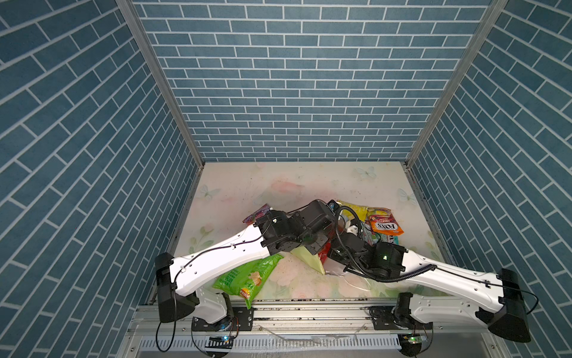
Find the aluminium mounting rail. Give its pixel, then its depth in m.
(279, 331), 0.734 m
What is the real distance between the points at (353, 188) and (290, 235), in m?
0.762
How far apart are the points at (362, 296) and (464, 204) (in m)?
0.540
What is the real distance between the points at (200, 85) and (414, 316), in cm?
112.9
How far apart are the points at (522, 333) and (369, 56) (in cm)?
88.9
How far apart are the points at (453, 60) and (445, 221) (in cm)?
66.8
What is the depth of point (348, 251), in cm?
53.6
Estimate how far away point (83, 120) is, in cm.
57.7
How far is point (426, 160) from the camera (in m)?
1.139
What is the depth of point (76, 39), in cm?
55.6
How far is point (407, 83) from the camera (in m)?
0.934
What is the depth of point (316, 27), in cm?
76.5
